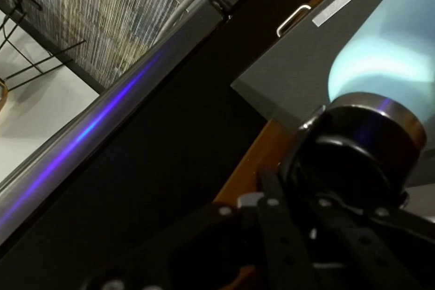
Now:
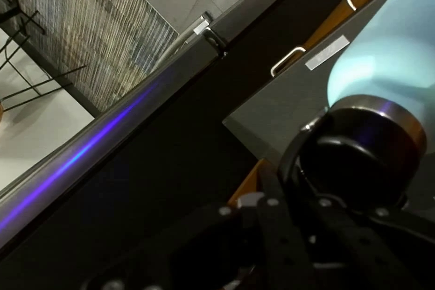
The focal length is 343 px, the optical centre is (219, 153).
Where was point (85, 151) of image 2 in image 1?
[101, 119]
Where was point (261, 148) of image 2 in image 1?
[270, 108]
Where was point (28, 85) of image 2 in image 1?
[29, 63]
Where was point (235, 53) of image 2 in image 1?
[239, 16]
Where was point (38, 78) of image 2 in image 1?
[39, 56]
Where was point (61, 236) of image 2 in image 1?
[86, 199]
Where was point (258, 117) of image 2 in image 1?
[266, 78]
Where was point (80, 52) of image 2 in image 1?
[79, 26]
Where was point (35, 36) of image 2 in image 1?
[32, 13]
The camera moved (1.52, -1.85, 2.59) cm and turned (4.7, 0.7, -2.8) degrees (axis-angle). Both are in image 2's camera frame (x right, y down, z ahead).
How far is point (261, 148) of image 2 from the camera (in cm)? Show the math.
Same point in image 1: (270, 108)
Lens distortion: small
Without the rotation = (270, 108) rotated by (-4.7, -0.7, 2.8) degrees = (267, 139)
Parallax in y = 139 − 148 = -9 px, too small to triangulate
Estimated depth ≈ 71.2 cm
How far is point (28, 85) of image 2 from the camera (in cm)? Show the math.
Same point in image 1: (29, 63)
Lens distortion: small
Without the rotation = (29, 63) rotated by (-4.7, -0.7, 2.8) degrees = (31, 83)
Parallax in x = 31 − 28 = 3 px, too small to triangulate
Estimated depth ≈ 284.6 cm
